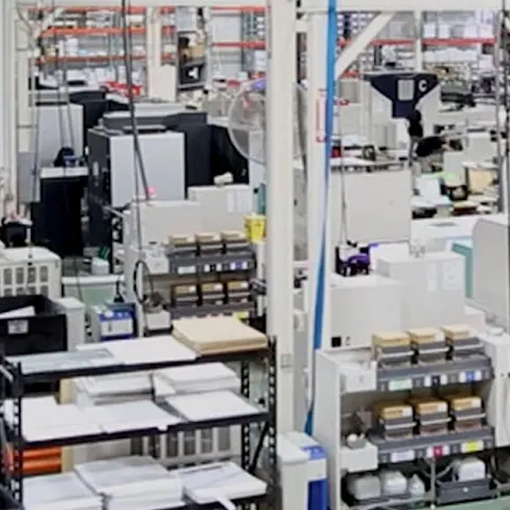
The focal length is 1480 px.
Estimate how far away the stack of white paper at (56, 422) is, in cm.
703.1
